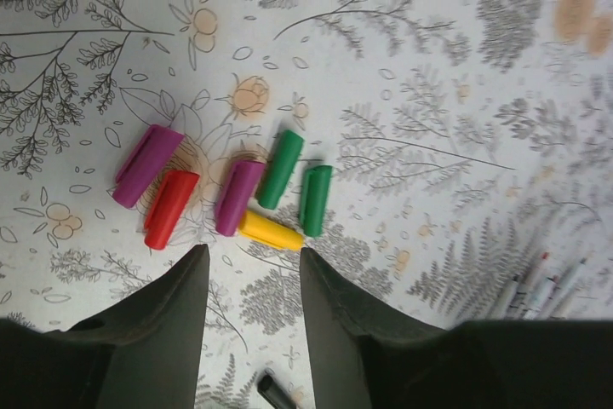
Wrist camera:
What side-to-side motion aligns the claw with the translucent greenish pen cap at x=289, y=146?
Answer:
Right 1.5 cm
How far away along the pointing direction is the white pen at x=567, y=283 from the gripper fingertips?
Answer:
9.8 cm
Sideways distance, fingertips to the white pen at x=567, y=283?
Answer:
Right 31.3 cm
